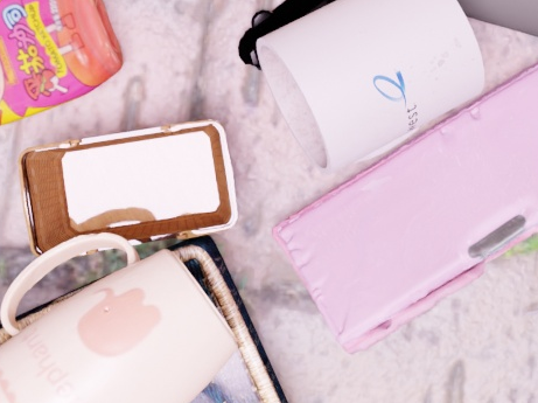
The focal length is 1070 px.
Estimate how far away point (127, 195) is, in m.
0.582
